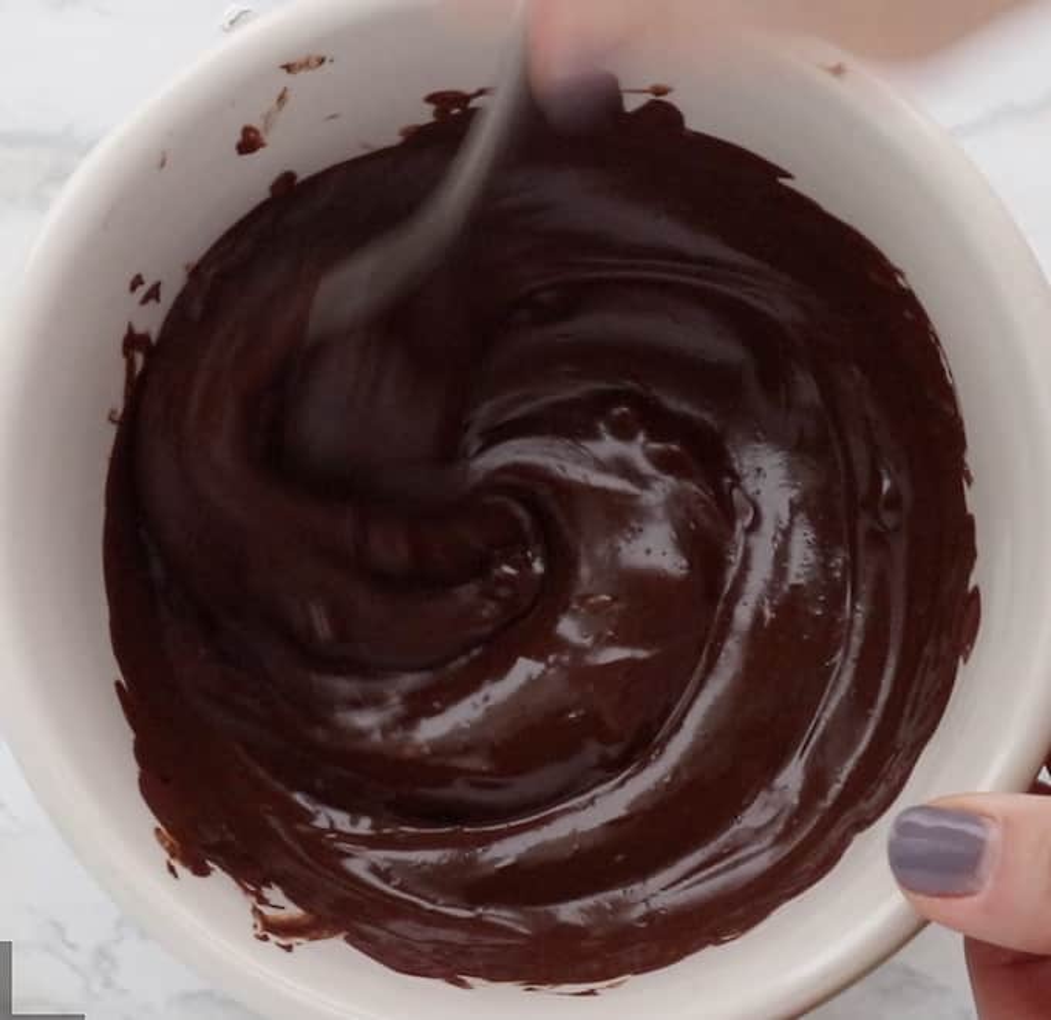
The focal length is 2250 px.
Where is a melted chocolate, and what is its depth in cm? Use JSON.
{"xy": [544, 558], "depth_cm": 34.1}
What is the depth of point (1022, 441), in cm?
27.7
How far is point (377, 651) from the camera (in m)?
0.326
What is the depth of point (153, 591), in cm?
30.5
